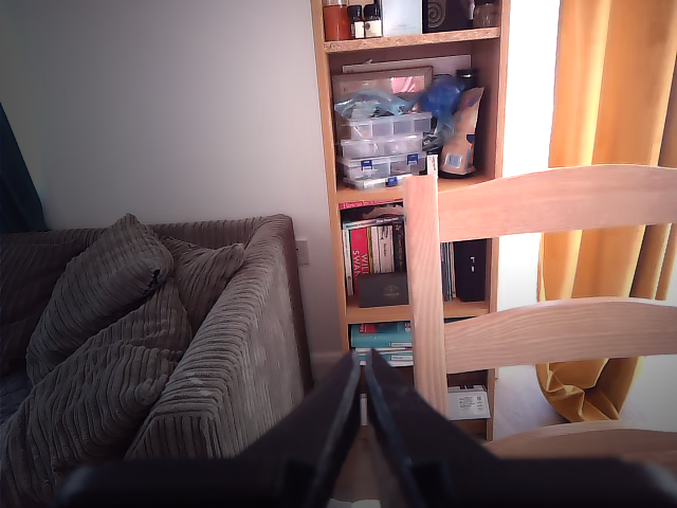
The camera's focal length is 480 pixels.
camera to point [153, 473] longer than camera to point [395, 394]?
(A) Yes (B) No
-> B
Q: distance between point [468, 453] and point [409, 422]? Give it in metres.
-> 0.015 metres
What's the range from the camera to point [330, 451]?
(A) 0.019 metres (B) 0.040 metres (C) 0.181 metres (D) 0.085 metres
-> D
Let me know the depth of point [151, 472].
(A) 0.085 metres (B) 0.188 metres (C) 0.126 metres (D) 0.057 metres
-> D
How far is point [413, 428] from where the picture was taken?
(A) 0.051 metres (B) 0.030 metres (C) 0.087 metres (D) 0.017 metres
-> C
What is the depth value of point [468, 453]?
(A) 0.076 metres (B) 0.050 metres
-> A
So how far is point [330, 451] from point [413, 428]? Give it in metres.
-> 0.016 metres
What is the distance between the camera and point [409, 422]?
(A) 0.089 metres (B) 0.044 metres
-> A
